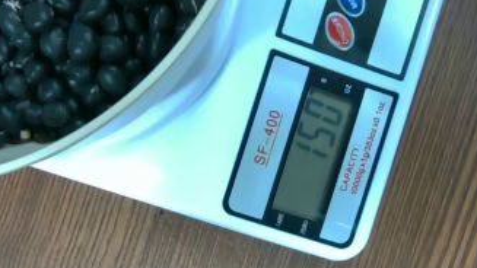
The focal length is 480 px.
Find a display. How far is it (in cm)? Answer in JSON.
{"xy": [318, 140], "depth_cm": 19.1}
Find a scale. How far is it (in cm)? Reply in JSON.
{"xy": [257, 153], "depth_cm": 18.8}
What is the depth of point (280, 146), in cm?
18.9
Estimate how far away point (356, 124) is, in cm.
19.2
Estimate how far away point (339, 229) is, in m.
0.193
